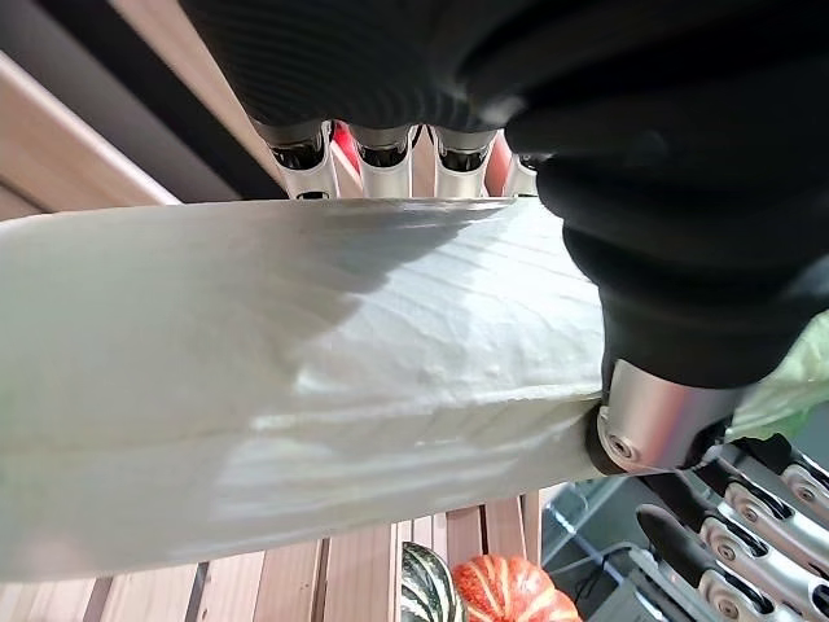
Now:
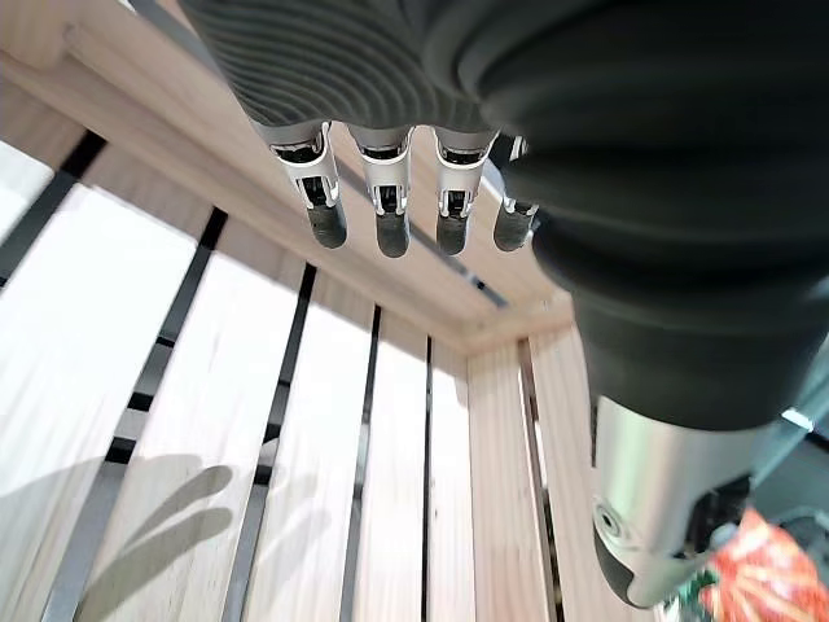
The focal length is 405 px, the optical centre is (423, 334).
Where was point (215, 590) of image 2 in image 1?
out of view
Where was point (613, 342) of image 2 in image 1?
on the gripper
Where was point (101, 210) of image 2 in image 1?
out of view
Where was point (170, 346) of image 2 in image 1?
out of view
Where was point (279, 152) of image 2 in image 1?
on the gripper
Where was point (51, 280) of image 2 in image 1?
out of view
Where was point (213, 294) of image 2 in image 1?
out of view
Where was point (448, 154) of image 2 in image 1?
on the gripper
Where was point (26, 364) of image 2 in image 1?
out of view
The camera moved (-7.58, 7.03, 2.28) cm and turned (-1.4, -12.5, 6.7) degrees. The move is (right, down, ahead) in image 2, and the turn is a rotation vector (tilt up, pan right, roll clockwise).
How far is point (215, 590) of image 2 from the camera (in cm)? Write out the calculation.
Same point in image 1: out of view, so can't triangulate
Depth ≈ 21.5 cm
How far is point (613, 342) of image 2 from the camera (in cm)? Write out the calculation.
Same point in image 1: it moves with the camera, so can't triangulate
Depth ≈ 6.3 cm
